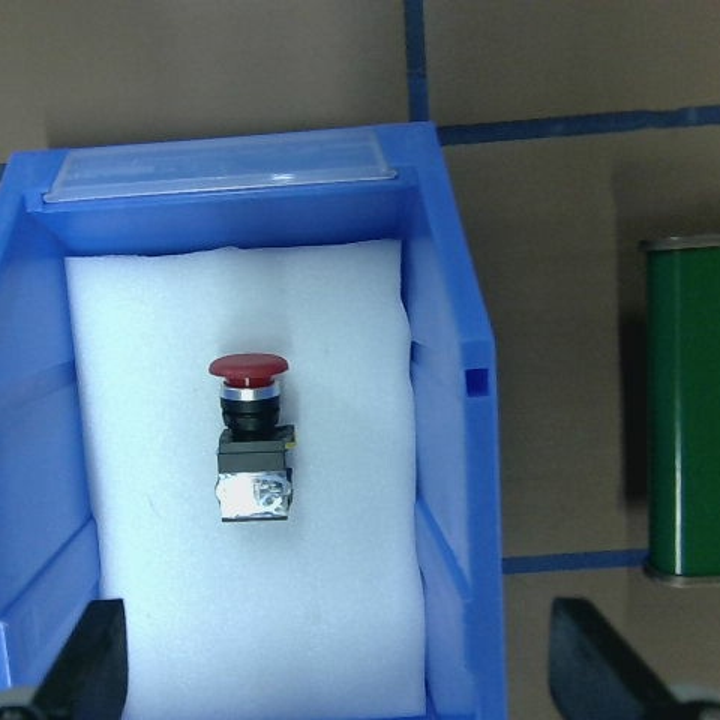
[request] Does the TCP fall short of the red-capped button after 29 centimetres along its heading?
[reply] no
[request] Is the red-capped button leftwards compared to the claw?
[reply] yes
